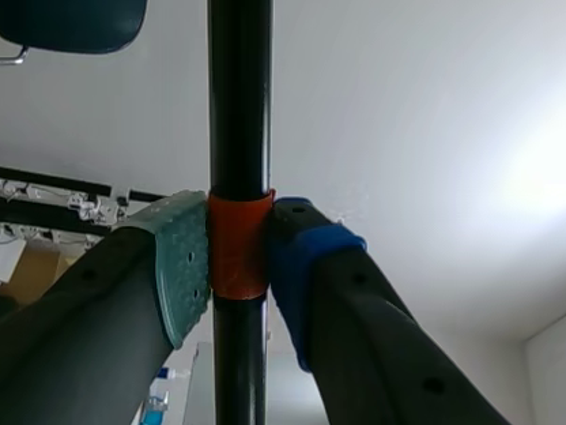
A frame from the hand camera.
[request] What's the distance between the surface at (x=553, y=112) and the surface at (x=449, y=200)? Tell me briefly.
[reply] approx 0.44 m
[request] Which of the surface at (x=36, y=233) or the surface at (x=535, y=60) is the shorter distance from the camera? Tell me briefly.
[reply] Going with the surface at (x=535, y=60).
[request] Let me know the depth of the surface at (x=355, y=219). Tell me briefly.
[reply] Approximately 1.81 m.
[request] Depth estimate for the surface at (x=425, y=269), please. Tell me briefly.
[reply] 2.03 m.
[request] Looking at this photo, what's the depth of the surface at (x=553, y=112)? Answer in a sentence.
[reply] I'd say 1.29 m.
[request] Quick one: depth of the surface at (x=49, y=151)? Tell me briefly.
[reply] About 1.64 m from the camera.
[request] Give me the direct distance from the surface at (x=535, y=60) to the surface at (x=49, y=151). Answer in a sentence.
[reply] My estimate is 1.38 m.
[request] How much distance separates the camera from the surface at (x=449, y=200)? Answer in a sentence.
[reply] The depth is 1.65 m.
